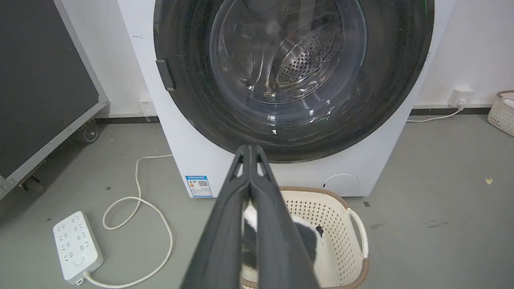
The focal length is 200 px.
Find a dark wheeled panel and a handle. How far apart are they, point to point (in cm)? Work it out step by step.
Dark wheeled panel: at (44, 92), depth ~ 75.0 cm
Handle: at (165, 74), depth ~ 36.7 cm
Gap across the image ~ 69.1 cm
Depth gap = 75.0 - 36.7 = 38.3 cm
Distance = sqrt(gap across the image**2 + depth gap**2) = sqrt(69.1**2 + 38.3**2) = 79.0 cm
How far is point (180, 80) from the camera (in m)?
0.389
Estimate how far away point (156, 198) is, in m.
0.719
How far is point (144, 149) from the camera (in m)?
0.962
